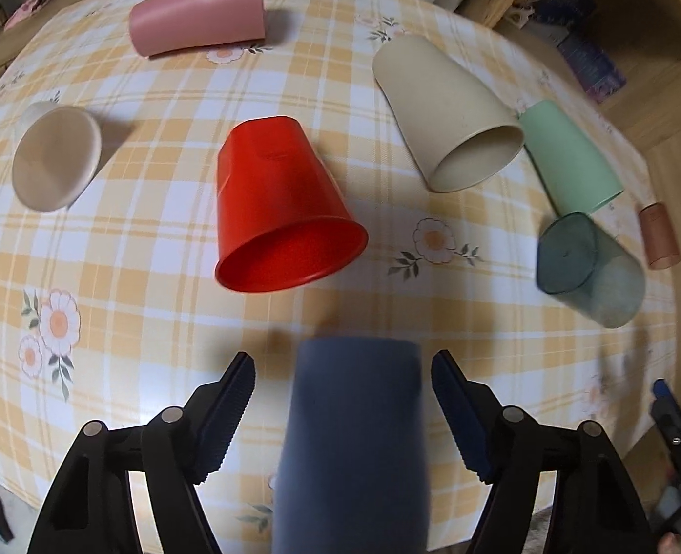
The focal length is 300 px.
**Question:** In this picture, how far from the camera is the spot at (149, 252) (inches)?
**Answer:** Approx. 5.5 inches

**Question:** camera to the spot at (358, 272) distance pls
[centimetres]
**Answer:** Approx. 16.6 centimetres

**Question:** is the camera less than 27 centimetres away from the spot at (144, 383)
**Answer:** Yes

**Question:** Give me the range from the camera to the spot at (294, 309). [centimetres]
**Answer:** Approx. 15.4 centimetres

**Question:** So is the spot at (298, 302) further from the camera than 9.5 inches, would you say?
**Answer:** No

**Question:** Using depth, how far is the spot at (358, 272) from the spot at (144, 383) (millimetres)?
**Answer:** Approx. 133 millimetres

